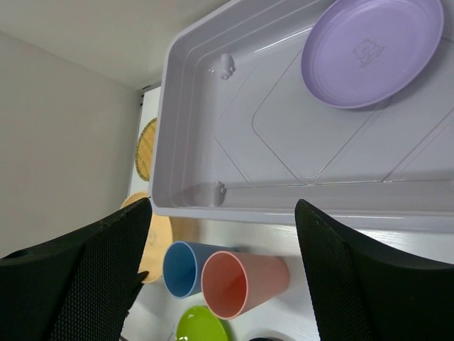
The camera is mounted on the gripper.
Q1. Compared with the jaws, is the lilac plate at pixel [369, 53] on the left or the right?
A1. right

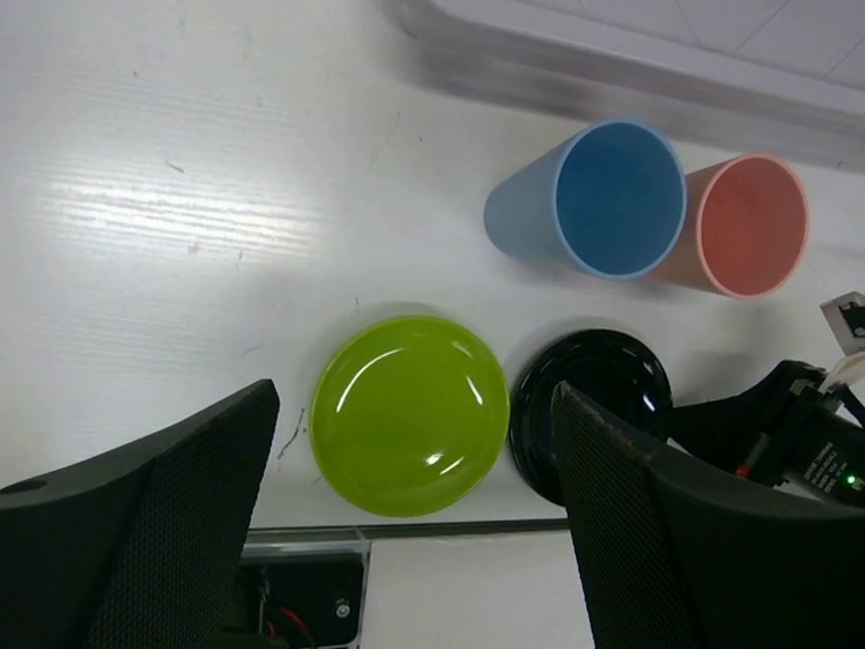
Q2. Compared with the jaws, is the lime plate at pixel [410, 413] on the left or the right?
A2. left

